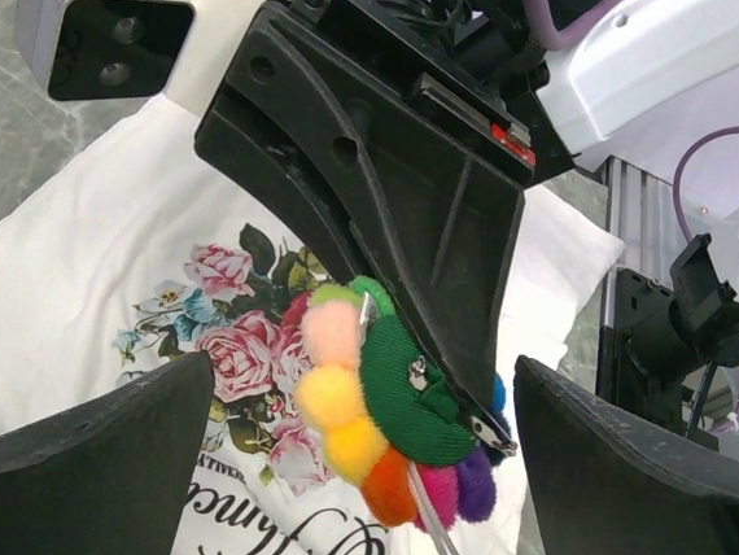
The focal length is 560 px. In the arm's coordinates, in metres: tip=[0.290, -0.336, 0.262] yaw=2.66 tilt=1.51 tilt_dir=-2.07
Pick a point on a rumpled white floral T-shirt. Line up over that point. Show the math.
Rumpled white floral T-shirt: pixel (96, 285)
Where the gripper would land: (360, 367)
Error right in the image ≈ -0.133 m
Error up in the image ≈ 0.160 m
Image right, in the arm's axes = (cos(yaw), sin(yaw)) = (cos(2.66), sin(2.66)) = (-0.886, 0.463)
Image up, in the arm's axes = (-sin(yaw), cos(yaw)) = (-0.463, -0.886)
Move = error right × image right + error up × image up = -0.133 × (-0.886, 0.463) + 0.160 × (-0.463, -0.886) = (0.044, -0.203) m
New position = tip + move = (0.290, -0.336) + (0.044, -0.203) = (0.334, -0.539) m
Length of the move = √(0.044² + (-0.203)²) = 0.208 m
Lined up to begin with (within 0.02 m)? 0.208 ≥ 0.02, so no
